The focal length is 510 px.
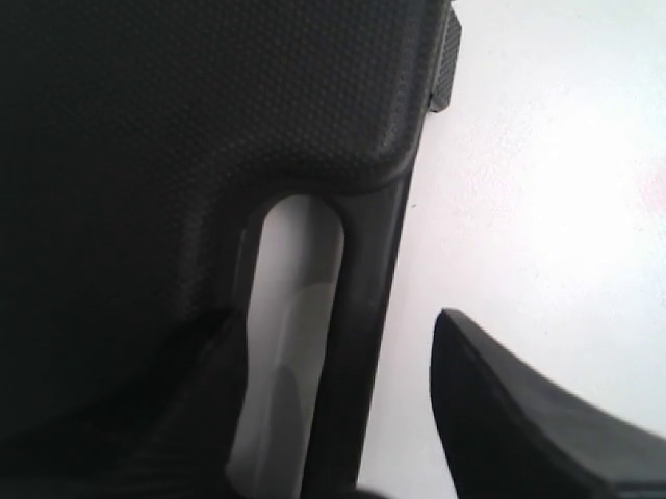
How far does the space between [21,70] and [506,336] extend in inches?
5.97

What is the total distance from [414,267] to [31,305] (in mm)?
106

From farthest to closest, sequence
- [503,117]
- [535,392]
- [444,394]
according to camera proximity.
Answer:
[503,117] → [444,394] → [535,392]

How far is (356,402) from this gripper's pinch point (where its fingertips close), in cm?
1.5

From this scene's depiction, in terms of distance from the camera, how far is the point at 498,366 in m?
0.09

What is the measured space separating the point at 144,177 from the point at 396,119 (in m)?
0.06

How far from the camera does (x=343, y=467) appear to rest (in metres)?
0.13

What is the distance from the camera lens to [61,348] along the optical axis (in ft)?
0.38

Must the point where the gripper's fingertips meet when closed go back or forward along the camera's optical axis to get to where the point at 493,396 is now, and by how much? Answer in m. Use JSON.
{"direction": "back", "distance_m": 0.040}

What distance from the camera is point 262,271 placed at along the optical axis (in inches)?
6.52

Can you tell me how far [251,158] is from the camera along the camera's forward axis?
112mm

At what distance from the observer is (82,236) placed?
115 mm

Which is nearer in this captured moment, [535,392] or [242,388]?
[535,392]

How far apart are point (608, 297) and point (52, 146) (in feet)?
0.53

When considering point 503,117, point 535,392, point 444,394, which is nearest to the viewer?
point 535,392

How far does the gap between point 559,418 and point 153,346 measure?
3.27 inches

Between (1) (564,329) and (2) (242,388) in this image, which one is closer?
(2) (242,388)

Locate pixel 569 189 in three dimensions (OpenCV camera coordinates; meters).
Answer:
(0.075, -0.012, 0.163)

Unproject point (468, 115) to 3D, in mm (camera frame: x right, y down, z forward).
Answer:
(43, -36, 163)

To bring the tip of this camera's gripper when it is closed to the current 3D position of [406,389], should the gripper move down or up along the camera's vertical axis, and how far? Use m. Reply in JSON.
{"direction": "down", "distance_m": 0.019}

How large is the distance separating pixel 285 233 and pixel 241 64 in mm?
67

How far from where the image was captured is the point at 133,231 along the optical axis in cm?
11.4

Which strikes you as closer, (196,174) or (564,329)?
(196,174)

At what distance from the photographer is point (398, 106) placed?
109mm

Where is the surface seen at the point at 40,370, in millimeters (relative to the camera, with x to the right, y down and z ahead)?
(-66, 32, 116)

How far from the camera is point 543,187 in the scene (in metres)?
0.16

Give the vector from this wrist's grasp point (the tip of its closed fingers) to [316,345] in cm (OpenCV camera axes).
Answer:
(-0.6, 0.4, 4.6)
